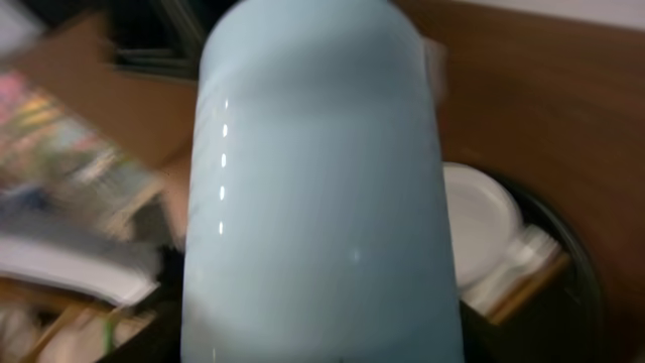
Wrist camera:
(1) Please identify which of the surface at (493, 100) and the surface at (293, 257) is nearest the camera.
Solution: The surface at (293, 257).
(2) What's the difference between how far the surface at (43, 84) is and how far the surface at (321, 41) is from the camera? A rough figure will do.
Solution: About 60 cm.
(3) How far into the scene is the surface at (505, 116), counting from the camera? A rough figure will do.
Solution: About 51 cm.
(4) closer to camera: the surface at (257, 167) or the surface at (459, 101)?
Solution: The surface at (257, 167).
